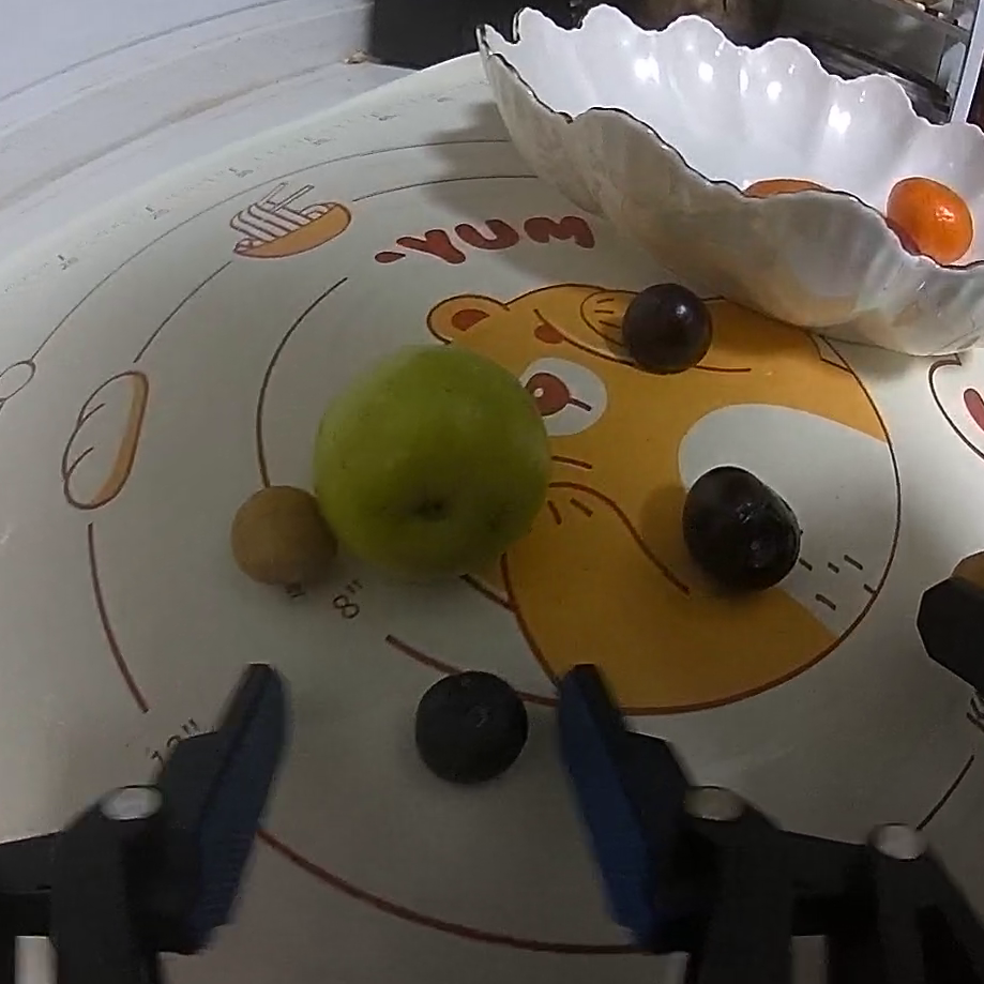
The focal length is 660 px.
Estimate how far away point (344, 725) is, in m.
0.13
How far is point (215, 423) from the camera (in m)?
0.18
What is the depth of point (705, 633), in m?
0.14
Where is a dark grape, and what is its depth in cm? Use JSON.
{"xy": [469, 727], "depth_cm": 11.5}
